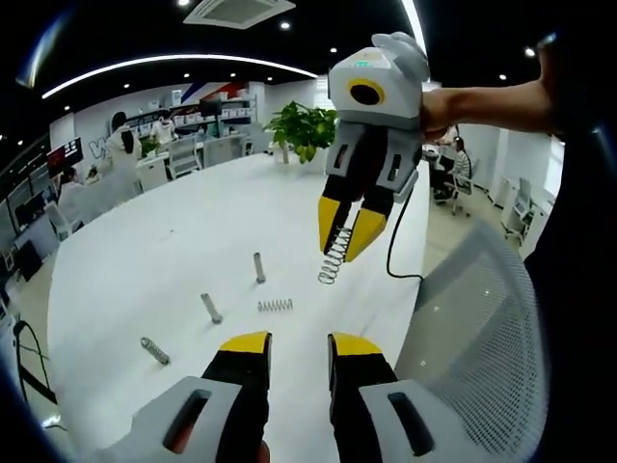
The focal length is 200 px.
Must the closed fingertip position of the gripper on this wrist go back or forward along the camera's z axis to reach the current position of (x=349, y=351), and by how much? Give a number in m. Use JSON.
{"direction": "back", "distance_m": 0.031}

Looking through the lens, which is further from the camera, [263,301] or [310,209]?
[310,209]

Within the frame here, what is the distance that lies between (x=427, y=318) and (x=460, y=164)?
10.087ft

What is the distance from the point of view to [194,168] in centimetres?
263.2

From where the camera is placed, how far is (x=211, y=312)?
0.823ft

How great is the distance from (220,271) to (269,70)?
7.132 meters

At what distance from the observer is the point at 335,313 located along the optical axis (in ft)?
0.943

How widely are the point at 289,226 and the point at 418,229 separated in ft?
1.147

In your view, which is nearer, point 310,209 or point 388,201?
point 388,201

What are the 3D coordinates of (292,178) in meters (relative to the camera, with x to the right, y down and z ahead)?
(-0.047, -0.261, 0.837)

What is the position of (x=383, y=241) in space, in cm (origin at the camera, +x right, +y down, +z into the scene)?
(18.3, 0.3, 44.4)

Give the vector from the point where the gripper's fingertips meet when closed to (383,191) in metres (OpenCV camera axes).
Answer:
(0.061, -0.098, 0.037)

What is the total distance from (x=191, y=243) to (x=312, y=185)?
1.609ft

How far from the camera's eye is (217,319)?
0.263 meters

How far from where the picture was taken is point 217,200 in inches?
25.90

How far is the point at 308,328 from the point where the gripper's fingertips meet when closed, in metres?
0.163

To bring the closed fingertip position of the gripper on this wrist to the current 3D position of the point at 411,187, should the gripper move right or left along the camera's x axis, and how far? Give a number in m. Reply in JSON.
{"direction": "right", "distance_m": 0.085}

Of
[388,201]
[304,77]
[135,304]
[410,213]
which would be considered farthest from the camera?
[304,77]

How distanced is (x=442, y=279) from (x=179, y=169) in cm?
323.7

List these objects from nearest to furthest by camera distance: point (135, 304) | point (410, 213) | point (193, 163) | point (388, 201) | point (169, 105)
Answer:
point (388, 201), point (135, 304), point (410, 213), point (193, 163), point (169, 105)

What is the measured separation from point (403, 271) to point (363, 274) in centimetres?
8.4

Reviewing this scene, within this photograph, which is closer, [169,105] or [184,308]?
[184,308]

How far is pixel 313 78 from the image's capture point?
16.203 feet

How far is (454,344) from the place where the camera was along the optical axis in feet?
0.618

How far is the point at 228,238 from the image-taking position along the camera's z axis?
1.492 feet

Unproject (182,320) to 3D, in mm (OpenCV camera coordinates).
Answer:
(-189, 126, 261)

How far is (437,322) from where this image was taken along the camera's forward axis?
24.6 cm
